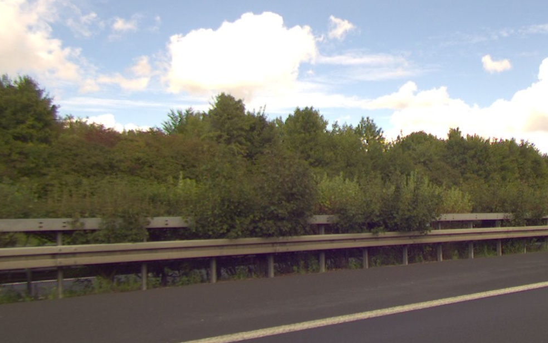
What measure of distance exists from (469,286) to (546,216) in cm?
1009

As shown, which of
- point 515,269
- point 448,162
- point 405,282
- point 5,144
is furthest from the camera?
point 448,162

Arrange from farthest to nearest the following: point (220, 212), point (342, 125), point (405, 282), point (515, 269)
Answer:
point (342, 125)
point (515, 269)
point (220, 212)
point (405, 282)

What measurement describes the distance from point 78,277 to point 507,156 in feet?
226

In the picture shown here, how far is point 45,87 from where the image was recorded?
3719 cm

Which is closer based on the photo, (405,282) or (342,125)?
(405,282)

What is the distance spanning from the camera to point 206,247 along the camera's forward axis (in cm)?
1042

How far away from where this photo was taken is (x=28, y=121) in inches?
1342

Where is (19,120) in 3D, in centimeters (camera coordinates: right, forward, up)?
(-1428, 3417, 272)

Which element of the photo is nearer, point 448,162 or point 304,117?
point 304,117

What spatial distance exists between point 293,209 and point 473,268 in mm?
4085

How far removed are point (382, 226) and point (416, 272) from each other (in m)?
1.85

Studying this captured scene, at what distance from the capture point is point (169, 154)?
3865 centimetres

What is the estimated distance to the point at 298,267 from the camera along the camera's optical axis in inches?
489

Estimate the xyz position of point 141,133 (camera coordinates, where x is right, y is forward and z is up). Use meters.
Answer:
(-9.31, 41.61, 2.58)

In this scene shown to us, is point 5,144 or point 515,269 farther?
point 5,144

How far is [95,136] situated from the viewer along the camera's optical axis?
3742 cm

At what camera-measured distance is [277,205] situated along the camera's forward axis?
10.6 meters

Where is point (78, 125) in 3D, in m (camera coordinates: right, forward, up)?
(-12.57, 38.58, 2.84)

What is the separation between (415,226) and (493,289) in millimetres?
4148

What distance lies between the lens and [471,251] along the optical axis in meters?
15.2

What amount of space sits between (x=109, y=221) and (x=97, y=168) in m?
26.3

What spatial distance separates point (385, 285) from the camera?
9079 mm
